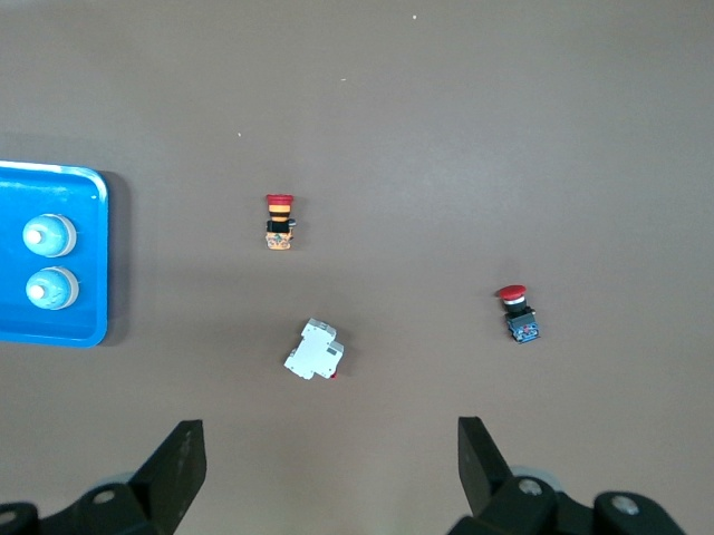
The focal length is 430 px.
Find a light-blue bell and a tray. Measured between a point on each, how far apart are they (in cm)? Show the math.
Light-blue bell: at (48, 234), depth ≈ 60.4 cm
Tray: at (36, 190), depth ≈ 63.4 cm
Gap in the image plane ≈ 7.9 cm
Depth gap = 63.4 - 60.4 = 3.0 cm
Total distance = √(gap in the image plane² + depth gap²) = √(7.9² + 3.0²) = 8.5 cm
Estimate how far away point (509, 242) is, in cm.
62.4
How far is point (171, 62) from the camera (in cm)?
60.8
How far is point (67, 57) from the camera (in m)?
0.612
